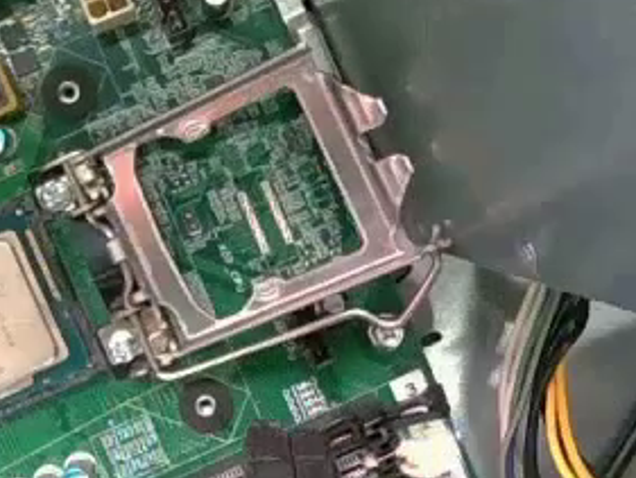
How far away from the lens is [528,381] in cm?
19.6

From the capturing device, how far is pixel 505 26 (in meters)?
0.109

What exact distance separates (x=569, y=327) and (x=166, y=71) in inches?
3.97

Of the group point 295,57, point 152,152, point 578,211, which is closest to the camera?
point 578,211

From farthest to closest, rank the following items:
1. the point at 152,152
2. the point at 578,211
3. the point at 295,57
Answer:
the point at 152,152
the point at 295,57
the point at 578,211

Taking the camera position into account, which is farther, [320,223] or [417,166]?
[320,223]

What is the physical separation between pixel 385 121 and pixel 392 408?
6.3cm

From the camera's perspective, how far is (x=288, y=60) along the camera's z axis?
17.2 cm

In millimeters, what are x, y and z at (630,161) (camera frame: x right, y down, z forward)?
(32, -8, 95)

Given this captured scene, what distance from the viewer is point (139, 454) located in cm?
19.8

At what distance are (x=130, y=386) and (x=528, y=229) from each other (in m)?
0.102

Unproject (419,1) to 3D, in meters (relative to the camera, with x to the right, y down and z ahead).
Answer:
(0.015, -0.036, 0.134)

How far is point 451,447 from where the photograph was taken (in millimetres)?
190

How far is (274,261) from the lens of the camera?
0.655 feet

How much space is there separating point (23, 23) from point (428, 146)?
0.301ft

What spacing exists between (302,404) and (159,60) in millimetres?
82

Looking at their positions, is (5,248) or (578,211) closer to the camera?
(578,211)

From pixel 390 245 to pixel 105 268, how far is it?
62 mm

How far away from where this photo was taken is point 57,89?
189 mm

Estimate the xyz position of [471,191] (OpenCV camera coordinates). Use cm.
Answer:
(2.5, -0.8, 15.1)

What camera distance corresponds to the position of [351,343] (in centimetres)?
20.3

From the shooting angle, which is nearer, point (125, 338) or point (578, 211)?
point (578, 211)

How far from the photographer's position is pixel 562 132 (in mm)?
107
